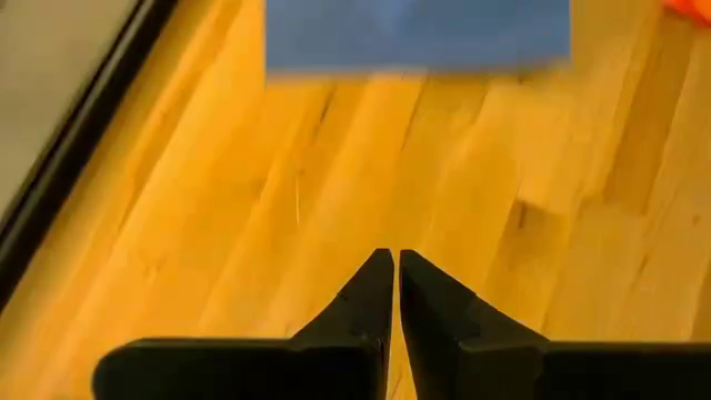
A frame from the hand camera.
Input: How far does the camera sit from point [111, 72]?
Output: 28.4 cm
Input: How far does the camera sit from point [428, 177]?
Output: 26.4 cm
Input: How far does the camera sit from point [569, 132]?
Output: 26.4 cm
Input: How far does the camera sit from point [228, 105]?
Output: 28.7 cm
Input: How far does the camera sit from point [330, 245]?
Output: 25.8 cm
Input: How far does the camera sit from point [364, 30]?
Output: 29.3 cm
